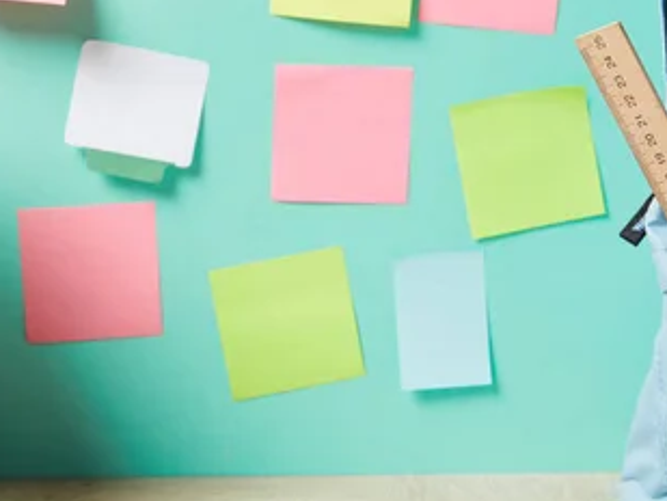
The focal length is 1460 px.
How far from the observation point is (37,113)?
1062mm

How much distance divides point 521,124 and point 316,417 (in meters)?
0.27

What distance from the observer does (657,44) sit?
1094 mm

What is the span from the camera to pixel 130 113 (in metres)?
1.06

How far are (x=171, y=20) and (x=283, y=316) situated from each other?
0.24 meters

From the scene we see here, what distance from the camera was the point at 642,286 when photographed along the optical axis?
111 cm

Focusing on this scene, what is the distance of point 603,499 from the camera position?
1051 millimetres

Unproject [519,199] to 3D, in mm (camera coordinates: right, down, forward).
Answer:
(139, -38, 1095)

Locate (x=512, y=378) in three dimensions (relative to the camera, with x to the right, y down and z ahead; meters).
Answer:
(0.14, 0.10, 1.11)

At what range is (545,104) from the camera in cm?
109

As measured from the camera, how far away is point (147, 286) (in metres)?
1.08

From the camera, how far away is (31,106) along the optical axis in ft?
3.48

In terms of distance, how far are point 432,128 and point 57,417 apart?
356 millimetres

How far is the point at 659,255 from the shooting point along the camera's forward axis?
0.97 meters

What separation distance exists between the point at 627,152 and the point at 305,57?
0.82 ft

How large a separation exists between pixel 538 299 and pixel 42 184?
0.38 meters

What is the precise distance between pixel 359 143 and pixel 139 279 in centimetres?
19

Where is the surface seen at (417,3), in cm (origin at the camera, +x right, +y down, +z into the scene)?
(6, -18, 108)
